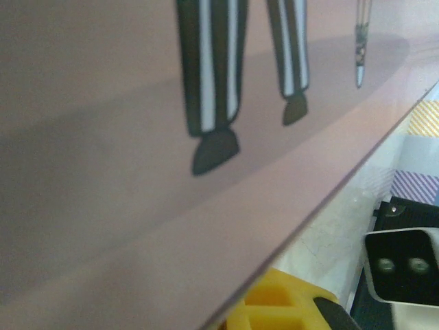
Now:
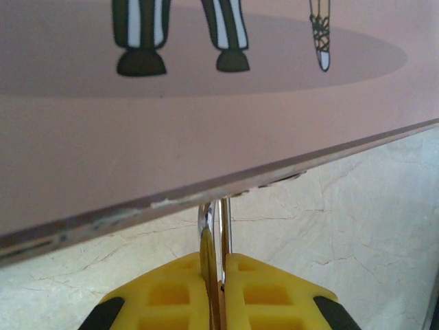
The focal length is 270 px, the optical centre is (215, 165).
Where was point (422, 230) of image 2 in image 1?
[355, 212]
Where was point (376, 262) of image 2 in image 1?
[319, 245]
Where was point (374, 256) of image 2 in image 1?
[318, 239]
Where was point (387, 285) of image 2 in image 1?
[326, 266]
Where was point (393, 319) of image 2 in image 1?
hidden
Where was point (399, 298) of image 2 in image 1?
[334, 276]
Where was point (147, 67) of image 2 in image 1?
moved
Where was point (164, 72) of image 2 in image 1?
moved
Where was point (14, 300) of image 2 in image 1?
out of view
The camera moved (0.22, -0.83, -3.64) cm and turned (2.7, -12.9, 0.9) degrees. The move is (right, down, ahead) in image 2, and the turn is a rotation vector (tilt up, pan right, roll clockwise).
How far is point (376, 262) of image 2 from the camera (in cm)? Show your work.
Match in image 1: (319, 245)
Lens distortion: small
With the camera's turn undone = (319, 245) rotated by (-2.7, 12.9, -0.9) degrees = (401, 268)
Shift in x = 401 - 376 = 25 px
Pixels from centre = 401 - 215 = 186 px
Depth = (focal length * move right - pixels from centre * move ahead) / shift = (270 * 0.22 - 186 * (-3.64)) / 25 = (59.4 - (-677.04)) / 25 = 736.44 / 25 = 29.5 cm
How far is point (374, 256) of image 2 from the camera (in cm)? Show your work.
Match in image 1: (318, 239)
Lens distortion: small
With the camera's turn undone = (318, 239) rotated by (-2.7, 12.9, -0.9) degrees = (399, 261)
Shift in x = 399 - 374 = 25 px
Pixels from centre = 399 - 215 = 184 px
Depth = (focal length * move right - pixels from centre * move ahead) / shift = (270 * 0.22 - 184 * (-3.64)) / 25 = (59.4 - (-669.76)) / 25 = 729.16 / 25 = 29.2 cm
